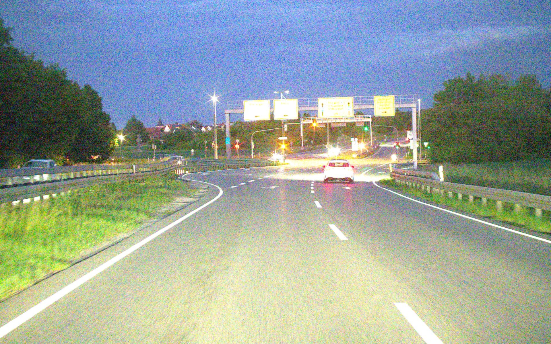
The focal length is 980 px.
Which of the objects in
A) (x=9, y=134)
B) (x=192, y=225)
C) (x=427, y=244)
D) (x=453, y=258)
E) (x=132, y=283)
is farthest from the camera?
(x=9, y=134)

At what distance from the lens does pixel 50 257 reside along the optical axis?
46.5ft

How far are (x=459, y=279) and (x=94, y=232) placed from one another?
8324mm

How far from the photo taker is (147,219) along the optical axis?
23084 millimetres

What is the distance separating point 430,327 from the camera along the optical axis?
8.62m

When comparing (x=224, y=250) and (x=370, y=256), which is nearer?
(x=370, y=256)

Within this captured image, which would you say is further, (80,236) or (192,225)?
(192,225)

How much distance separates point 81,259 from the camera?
14.8m

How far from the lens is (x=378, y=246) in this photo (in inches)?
638

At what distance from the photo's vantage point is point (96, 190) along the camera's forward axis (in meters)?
32.1

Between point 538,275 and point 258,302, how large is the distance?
4.04 metres

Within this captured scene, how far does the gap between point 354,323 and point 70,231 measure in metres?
9.99

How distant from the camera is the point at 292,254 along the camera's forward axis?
15.1 metres

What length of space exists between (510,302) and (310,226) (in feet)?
36.3

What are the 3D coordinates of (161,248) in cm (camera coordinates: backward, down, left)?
(-1602, 129, 183)

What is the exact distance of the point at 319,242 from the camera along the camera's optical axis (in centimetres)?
1697

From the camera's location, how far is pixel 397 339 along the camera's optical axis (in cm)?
802

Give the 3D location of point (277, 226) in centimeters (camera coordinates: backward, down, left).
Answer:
(-2109, 123, -8)

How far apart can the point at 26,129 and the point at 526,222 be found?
5640 centimetres

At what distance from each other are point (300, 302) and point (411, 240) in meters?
7.68

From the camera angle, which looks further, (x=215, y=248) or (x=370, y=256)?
(x=215, y=248)

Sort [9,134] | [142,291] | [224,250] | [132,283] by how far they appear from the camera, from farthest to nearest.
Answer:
[9,134] → [224,250] → [132,283] → [142,291]

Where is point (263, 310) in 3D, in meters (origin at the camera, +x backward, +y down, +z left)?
(-9.55, 1.37, 0.10)
